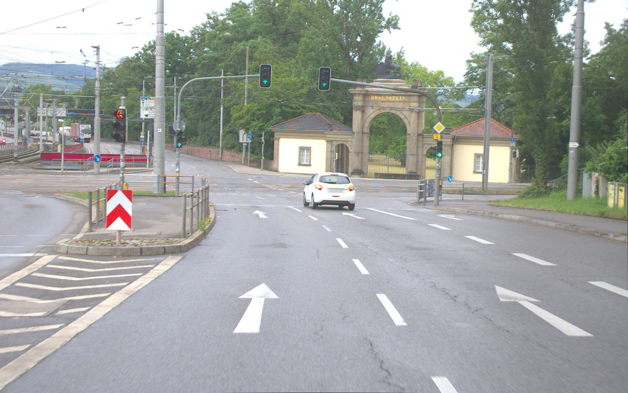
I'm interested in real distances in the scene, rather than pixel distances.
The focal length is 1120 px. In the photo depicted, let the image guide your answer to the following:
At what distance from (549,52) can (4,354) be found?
47.4 metres

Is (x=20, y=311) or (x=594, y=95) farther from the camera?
(x=594, y=95)

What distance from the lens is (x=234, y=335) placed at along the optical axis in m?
10.8

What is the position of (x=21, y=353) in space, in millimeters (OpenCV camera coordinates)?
(-2516, 1382, 9704)

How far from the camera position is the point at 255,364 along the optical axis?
9.16 metres

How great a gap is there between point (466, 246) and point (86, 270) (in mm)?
9677

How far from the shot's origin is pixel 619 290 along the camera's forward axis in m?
15.6

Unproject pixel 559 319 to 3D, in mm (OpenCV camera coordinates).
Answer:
(2714, 1380, 12272)

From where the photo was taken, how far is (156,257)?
20356 millimetres

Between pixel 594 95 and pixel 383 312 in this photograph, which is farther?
pixel 594 95

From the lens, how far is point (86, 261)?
19.4 m

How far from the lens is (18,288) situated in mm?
15265

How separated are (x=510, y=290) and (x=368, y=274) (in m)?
2.84

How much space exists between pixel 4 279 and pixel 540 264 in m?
9.18

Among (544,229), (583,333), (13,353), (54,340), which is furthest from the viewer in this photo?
(544,229)

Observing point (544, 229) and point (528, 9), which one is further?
point (528, 9)

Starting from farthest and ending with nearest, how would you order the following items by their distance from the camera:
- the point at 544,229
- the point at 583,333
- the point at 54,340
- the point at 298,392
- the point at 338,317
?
1. the point at 544,229
2. the point at 338,317
3. the point at 583,333
4. the point at 54,340
5. the point at 298,392

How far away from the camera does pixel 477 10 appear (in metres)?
58.8

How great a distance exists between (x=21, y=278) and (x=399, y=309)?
633 centimetres

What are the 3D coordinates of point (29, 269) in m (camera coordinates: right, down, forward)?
(-4.63, 1.24, 18.36)

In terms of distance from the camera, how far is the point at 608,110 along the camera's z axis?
55892 millimetres

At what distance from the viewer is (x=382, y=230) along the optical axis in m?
30.3

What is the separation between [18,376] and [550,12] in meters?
50.2
